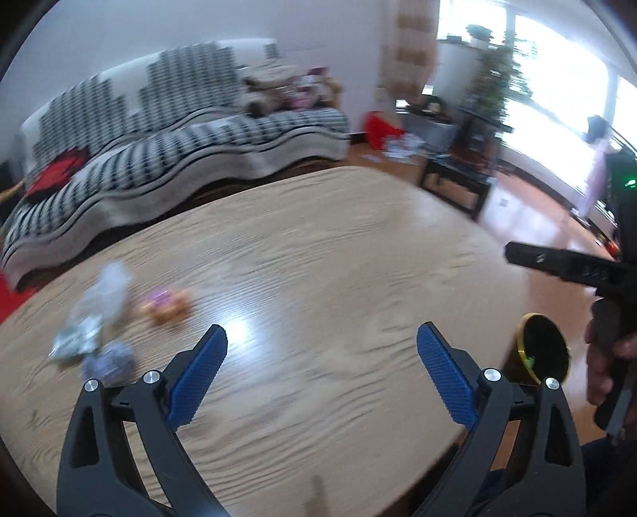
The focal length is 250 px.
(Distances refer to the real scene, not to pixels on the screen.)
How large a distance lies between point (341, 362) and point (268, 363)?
0.08 meters

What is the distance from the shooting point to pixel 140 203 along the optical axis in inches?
24.88

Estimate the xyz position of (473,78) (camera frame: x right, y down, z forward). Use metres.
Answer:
(1.588, -1.851, 1.625)

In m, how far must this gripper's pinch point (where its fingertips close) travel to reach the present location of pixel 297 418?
0.14

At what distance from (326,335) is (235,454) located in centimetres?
16.4

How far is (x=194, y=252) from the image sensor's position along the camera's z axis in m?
0.35

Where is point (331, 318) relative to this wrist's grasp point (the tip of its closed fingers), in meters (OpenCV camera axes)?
(0.014, 0.036, 0.152)

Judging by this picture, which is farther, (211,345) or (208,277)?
(208,277)

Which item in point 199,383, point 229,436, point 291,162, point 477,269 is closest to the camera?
point 199,383

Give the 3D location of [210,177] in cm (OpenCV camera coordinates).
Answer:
(-37.9, -27.9, 76.1)

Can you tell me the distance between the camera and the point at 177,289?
29.8 cm

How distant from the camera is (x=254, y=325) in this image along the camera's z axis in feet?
0.88

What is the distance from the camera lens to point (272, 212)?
0.43 meters

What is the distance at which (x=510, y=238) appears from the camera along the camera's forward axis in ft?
4.00

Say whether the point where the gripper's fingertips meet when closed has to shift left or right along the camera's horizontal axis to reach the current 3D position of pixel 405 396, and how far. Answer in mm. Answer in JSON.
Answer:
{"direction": "right", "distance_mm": 89}

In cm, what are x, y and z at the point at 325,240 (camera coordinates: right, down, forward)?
(0.9, -2.8, 38.6)

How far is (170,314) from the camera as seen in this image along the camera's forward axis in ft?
0.81

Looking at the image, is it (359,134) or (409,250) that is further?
(359,134)

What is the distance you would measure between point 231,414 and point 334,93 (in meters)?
1.19

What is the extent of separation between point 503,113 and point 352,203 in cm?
239.1

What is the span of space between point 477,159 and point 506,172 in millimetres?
1525

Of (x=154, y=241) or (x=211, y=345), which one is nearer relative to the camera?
(x=211, y=345)

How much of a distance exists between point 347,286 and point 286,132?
75.9 centimetres

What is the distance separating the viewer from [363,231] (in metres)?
0.41

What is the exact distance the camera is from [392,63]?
5.433ft

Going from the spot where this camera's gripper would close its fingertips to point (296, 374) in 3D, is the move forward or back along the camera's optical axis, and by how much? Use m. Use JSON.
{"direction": "forward", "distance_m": 0.100}

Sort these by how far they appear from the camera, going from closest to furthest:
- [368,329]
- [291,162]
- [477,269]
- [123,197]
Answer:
[368,329] < [477,269] < [123,197] < [291,162]
